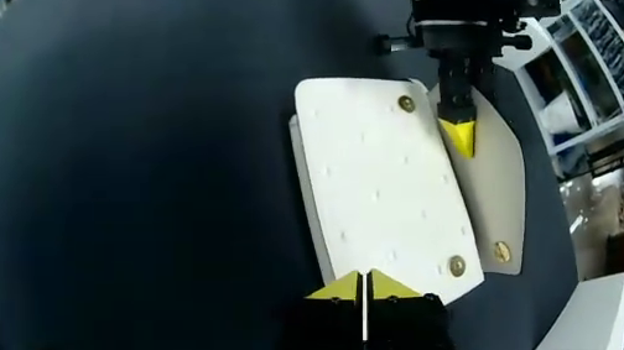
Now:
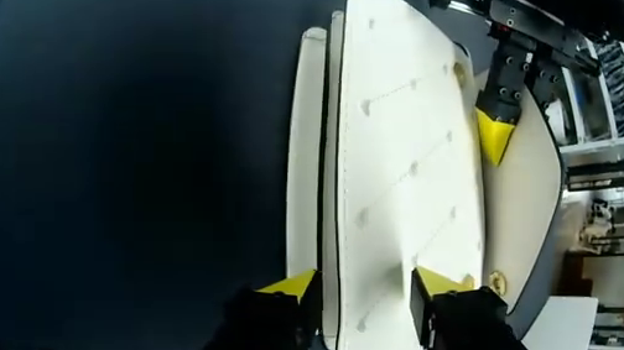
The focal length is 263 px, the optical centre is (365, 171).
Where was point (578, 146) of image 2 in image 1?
[593, 130]
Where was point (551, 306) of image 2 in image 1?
[579, 291]
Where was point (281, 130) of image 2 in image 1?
[287, 189]
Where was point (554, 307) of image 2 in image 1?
[582, 292]
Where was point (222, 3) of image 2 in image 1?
[229, 108]
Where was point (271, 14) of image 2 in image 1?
[265, 109]
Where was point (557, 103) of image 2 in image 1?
[564, 94]
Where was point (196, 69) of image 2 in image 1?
[224, 159]
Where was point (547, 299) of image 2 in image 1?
[576, 286]
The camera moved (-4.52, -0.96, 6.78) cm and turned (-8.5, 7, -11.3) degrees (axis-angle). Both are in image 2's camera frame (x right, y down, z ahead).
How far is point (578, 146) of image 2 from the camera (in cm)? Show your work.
Same point in image 1: (593, 130)
Lens distortion: too large to triangulate
Estimated depth ≈ 167.5 cm
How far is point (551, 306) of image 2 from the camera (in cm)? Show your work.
Same point in image 1: (579, 291)
Lens distortion: too large to triangulate
Estimated depth ≈ 44.2 cm
